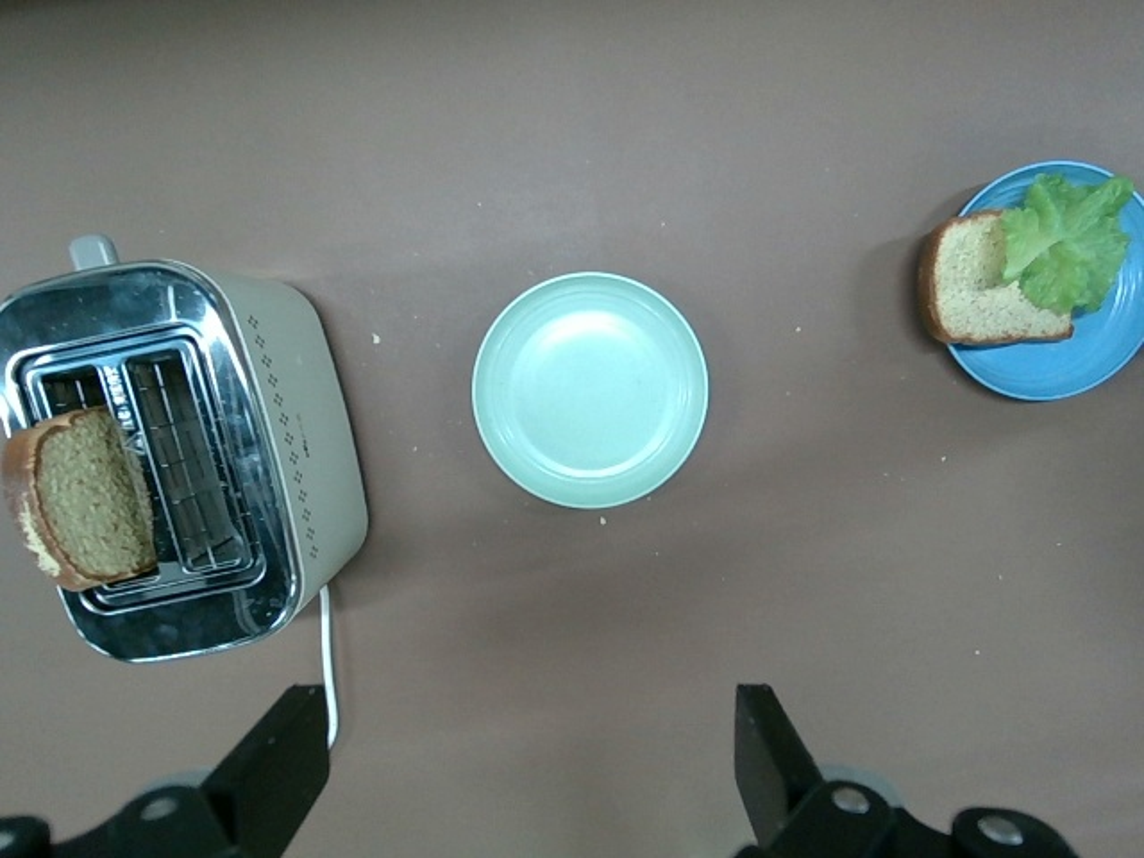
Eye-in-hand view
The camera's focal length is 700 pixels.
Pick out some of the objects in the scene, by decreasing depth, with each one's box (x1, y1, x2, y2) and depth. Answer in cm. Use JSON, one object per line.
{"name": "blue plate", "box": [949, 161, 1144, 400], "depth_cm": 60.1}
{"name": "blue plate", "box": [472, 272, 708, 508], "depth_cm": 60.0}
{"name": "bread slice", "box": [919, 209, 1072, 345], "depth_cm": 56.3}
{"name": "green lettuce leaf", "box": [1001, 173, 1133, 315], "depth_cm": 55.9}
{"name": "silver toaster", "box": [0, 236, 368, 661], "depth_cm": 41.9}
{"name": "bread slice", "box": [2, 408, 157, 592], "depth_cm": 40.2}

